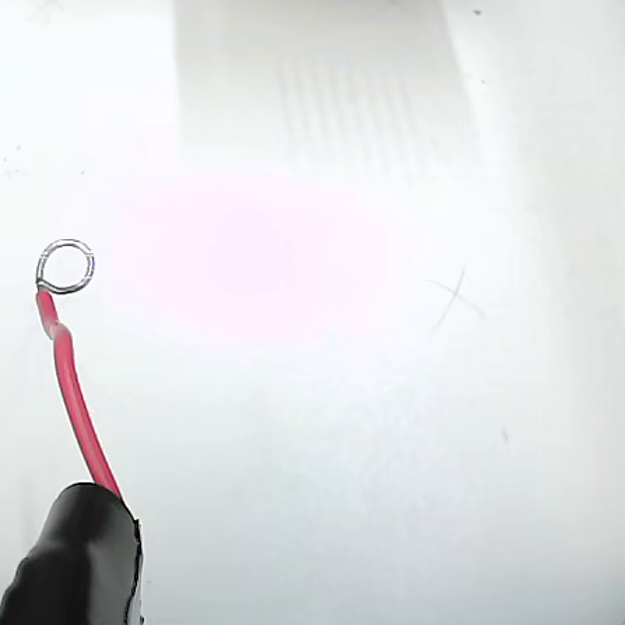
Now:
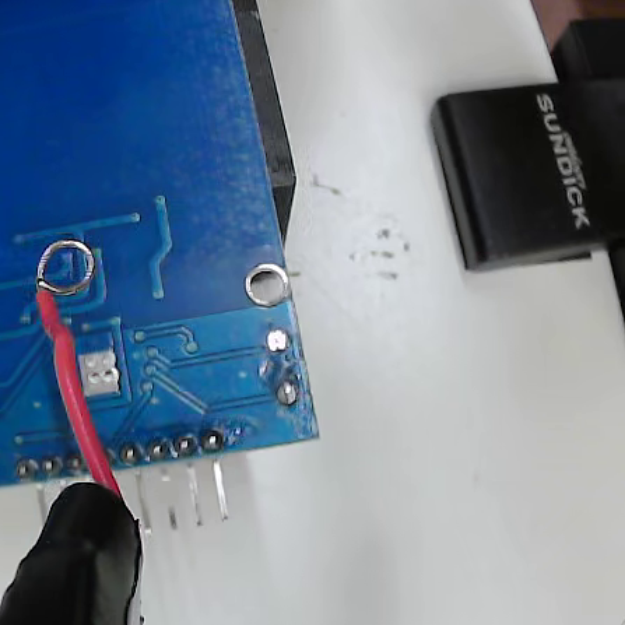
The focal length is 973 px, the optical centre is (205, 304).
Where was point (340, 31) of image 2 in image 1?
out of view
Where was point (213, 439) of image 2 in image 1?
out of view
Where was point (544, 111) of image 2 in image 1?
out of view
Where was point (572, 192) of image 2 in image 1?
out of view
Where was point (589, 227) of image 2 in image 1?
out of view
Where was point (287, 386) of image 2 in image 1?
out of view
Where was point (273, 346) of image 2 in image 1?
out of view
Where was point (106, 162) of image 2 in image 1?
out of view
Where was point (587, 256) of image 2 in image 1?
out of view
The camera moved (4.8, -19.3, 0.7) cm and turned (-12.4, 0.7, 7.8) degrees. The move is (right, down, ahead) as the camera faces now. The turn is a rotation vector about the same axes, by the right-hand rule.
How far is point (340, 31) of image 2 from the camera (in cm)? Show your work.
In image 1: out of view, so can't triangulate
Depth by eye ~ 29.0 cm
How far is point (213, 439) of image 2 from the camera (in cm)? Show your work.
In image 1: out of view, so can't triangulate
Depth by eye ~ 18.4 cm
